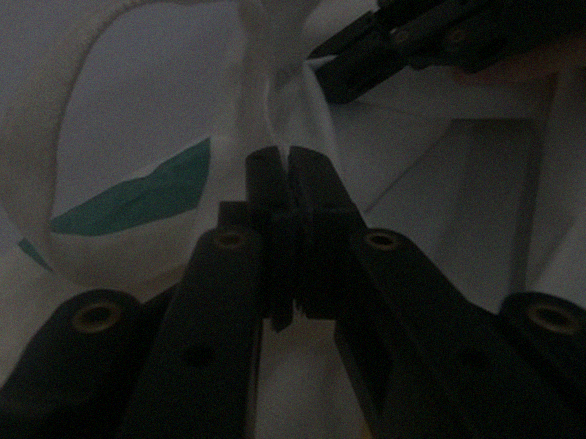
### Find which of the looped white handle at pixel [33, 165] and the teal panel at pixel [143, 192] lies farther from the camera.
The teal panel is farther.

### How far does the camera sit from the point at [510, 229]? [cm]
Approximately 21.8 centimetres.

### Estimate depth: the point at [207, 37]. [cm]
25.3 centimetres.

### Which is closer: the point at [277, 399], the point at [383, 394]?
That's the point at [383, 394].

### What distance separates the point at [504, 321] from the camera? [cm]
Its depth is about 6.8 centimetres.

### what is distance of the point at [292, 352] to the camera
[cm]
Maybe 16.7 centimetres.

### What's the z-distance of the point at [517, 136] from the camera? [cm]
The point at [517, 136] sits about 24.5 centimetres away.

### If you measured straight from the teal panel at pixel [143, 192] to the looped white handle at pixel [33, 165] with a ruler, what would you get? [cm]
7.4 centimetres or so.

